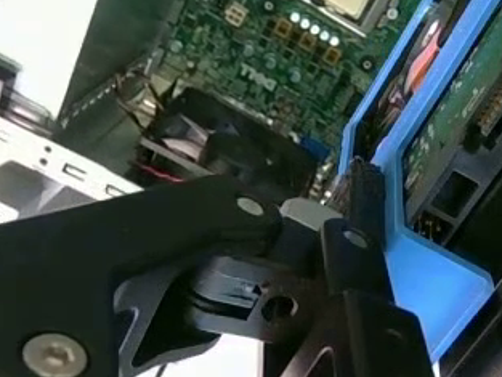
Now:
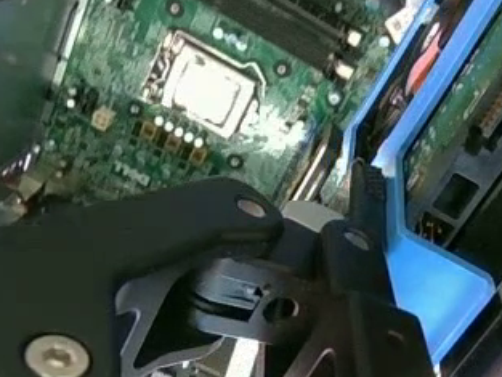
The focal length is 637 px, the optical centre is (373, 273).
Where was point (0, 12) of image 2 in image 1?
out of view
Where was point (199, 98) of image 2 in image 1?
out of view
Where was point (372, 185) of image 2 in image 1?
on the gripper
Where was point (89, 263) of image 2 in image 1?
on the gripper
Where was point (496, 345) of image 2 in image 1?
on the gripper
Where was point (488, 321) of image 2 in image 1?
on the gripper
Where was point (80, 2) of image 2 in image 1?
out of view
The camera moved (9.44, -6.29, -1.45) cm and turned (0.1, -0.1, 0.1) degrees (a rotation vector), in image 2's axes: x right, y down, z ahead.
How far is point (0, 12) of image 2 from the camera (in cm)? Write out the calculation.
Match in image 1: out of view, so can't triangulate
Depth ≈ 31.5 cm
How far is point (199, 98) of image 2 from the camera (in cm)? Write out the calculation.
Match in image 1: out of view, so can't triangulate
Depth ≈ 41.8 cm
